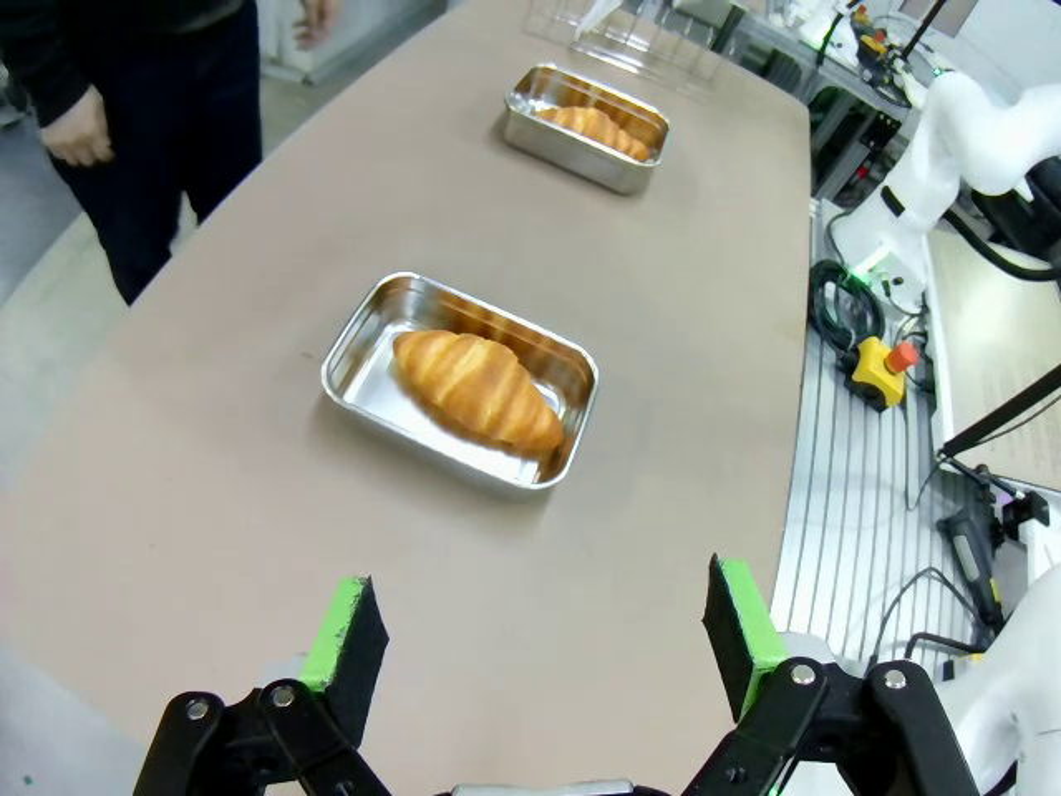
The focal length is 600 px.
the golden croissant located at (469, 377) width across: 7.2 cm.
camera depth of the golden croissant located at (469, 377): 43.7 cm.
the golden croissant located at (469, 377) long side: 12.7 cm.
